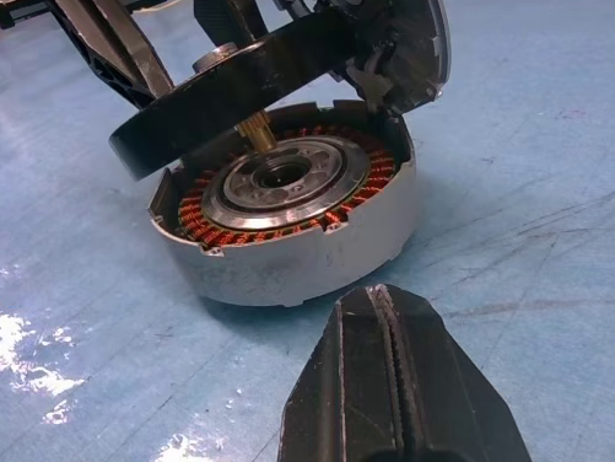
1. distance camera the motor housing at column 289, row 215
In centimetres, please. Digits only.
15.2
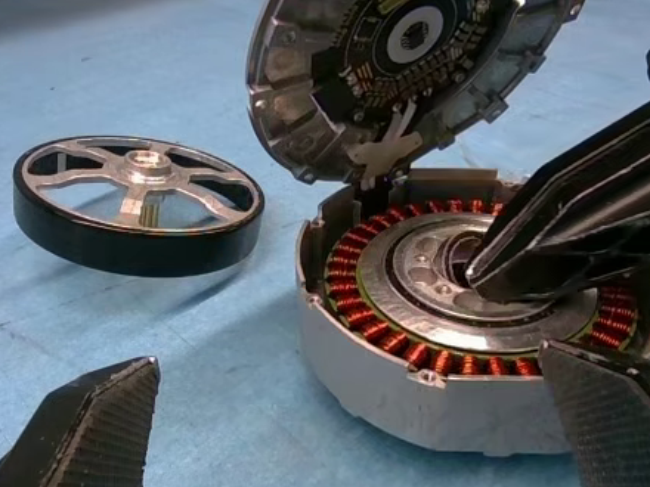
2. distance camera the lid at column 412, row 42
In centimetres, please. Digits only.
14.8
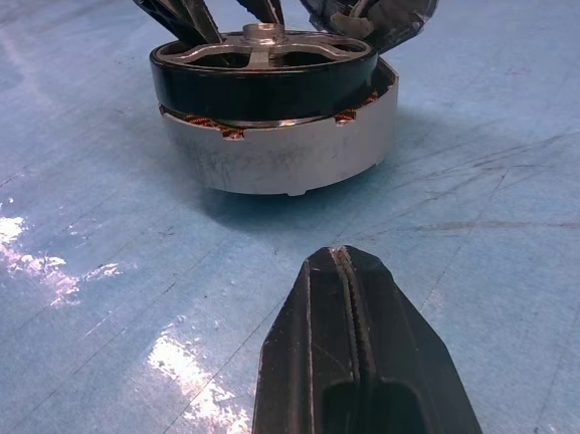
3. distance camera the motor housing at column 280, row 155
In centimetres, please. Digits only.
13.1
